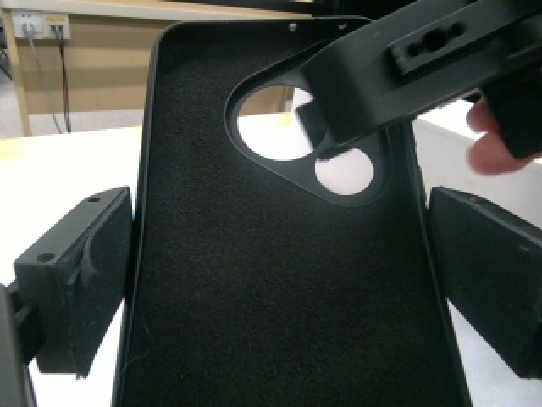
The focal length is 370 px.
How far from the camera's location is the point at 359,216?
3.47 inches

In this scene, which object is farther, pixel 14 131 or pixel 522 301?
pixel 14 131

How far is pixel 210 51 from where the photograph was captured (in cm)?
10.5

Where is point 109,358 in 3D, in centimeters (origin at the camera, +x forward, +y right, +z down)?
(16.7, -7.7, 7.3)

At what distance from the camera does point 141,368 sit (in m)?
0.071

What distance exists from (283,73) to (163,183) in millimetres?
50

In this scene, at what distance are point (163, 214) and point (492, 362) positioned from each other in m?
0.206

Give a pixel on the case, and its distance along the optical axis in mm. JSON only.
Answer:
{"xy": [280, 280], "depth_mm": 81}

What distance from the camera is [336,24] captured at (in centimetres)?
11.0

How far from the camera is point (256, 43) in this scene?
108 millimetres

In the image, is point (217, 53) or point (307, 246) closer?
point (307, 246)

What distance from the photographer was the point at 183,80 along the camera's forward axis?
0.101 m

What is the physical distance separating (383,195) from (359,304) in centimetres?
2.6

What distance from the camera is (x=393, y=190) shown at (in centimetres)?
9.0

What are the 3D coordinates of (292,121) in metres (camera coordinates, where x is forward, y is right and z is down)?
(0.543, 0.030, -0.121)

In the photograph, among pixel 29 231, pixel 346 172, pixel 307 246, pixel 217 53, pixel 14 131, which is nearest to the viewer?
pixel 307 246

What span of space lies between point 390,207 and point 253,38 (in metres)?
0.063

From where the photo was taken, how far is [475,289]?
76mm
